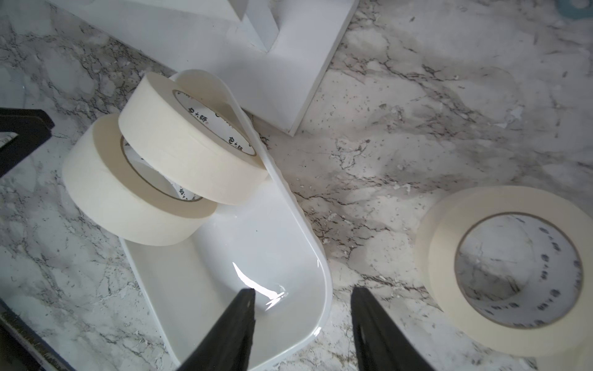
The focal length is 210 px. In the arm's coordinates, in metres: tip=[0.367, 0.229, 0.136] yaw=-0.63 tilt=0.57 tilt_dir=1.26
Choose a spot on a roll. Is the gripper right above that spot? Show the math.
Roll: pixel (134, 207)
Spot straight below the gripper: (322, 245)
Offset right in the picture ≈ -0.114 m
Offset up in the picture ≈ 0.038 m
Picture right, in the arm's axes = (cos(yaw), sin(yaw)) = (cos(-0.63), sin(-0.63)) = (0.808, -0.589)
Picture up, in the arm's axes = (-sin(yaw), cos(yaw)) = (0.589, 0.808)
Move = offset right × picture right + offset up × picture up = -0.114 × (0.808, -0.589) + 0.038 × (0.589, 0.808) = (-0.070, 0.098) m
Target = tip + move = (0.367, 0.229) + (-0.070, 0.098) = (0.297, 0.327) m
Length of the move = √((-0.070)² + 0.098²) = 0.120 m
Lined up (within 0.02 m)? 0.120 ≥ 0.02, so no
